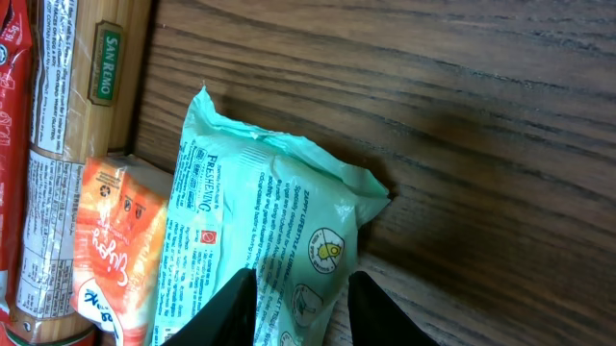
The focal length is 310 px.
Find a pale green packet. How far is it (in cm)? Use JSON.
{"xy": [272, 205], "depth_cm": 9.1}
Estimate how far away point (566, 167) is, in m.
0.086
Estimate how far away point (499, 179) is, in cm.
9.3
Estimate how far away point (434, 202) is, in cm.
10.1
